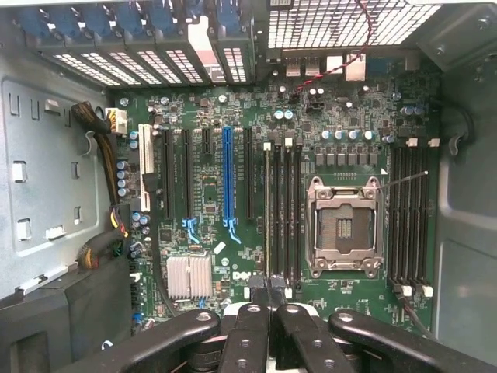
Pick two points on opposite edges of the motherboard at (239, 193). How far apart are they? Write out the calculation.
Actual size ≈ 32.0 cm
Edge pixels: (119, 193), (436, 193)
Size in the image = 436 - 119 = 317 px
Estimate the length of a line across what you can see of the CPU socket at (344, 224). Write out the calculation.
Actual size ≈ 8.5 cm
Edge pixels: (344, 269), (345, 186)
Size in the image = √((345 - 344)² + (269 - 186)²) = 83 px
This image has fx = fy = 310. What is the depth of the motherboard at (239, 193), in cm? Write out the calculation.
Depth = focal length · actual size / size in the image = 310 · 32.0 / 317 = 31.3 cm
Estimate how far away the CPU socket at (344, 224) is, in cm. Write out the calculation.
Depth = focal length · actual size / size in the image = 310 · 8.5 / 83 = 31.7 cm
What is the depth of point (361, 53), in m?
0.271
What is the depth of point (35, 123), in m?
0.214
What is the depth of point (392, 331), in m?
0.093
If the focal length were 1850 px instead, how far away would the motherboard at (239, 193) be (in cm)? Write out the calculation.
Depth = focal length · actual size / size in the image = 1850 · 32.0 / 317 = 186.8 cm
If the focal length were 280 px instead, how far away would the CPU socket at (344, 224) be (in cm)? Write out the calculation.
Depth = focal length · actual size / size in the image = 280 · 8.5 / 83 = 28.7 cm
